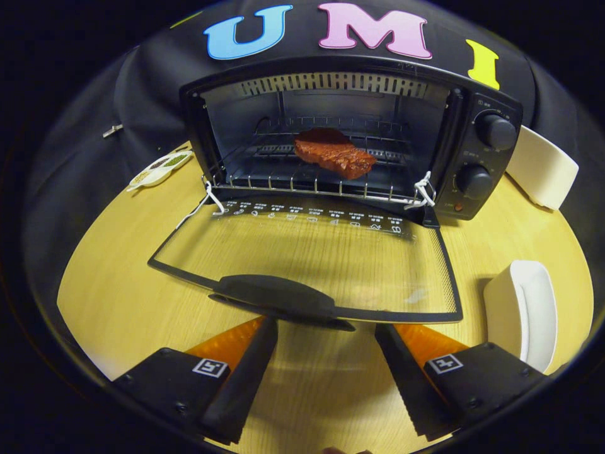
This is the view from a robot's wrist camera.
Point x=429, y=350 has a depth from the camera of 7.4 cm.
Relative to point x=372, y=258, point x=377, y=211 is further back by 4.1 cm.
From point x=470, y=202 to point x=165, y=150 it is 100.0 cm.
